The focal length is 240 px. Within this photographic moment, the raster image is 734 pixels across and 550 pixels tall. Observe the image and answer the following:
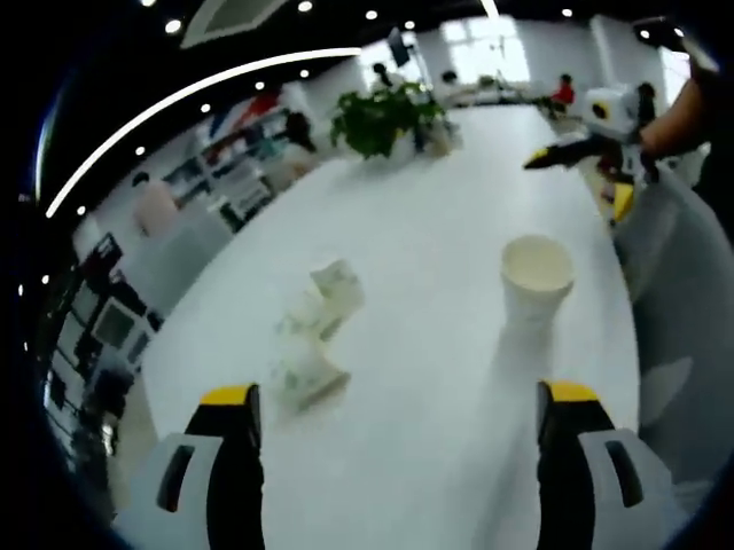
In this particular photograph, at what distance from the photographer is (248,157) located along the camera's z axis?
4.111 meters

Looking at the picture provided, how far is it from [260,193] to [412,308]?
2.869 meters

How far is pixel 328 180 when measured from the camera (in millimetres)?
926

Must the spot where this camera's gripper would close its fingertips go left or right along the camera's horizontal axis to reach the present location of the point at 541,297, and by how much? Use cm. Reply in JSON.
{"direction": "right", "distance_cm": 12.3}

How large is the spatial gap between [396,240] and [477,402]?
322 mm

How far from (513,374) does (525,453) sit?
0.087 m

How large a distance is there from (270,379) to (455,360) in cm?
21.6

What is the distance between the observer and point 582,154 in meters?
0.216

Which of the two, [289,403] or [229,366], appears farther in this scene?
[229,366]

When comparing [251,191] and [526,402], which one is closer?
[526,402]

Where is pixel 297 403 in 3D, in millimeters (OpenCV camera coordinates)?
(-121, 156, 267)

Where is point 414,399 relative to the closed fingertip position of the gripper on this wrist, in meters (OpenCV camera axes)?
(0.026, 0.074, 0.114)

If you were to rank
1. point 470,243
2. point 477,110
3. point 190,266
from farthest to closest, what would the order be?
point 477,110
point 190,266
point 470,243

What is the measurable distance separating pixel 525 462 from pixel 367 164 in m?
1.021

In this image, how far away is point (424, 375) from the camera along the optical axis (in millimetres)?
255

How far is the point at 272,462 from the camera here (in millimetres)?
215

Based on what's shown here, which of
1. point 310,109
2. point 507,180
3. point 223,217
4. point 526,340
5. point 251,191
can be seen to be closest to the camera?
point 526,340

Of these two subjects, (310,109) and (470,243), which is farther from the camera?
(310,109)

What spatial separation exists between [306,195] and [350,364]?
2.595 feet

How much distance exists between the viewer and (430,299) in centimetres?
32.8

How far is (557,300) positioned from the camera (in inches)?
6.77

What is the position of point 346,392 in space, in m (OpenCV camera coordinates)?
(-0.054, 0.132, 0.267)

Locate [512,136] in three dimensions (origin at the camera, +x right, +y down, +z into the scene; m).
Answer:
(0.459, -0.558, 0.736)

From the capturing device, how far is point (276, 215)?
831mm

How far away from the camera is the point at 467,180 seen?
1.801 ft

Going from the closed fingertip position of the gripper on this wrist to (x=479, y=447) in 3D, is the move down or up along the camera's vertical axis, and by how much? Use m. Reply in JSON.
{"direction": "down", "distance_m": 0.106}

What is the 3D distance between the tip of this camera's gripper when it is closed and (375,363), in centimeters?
16.9
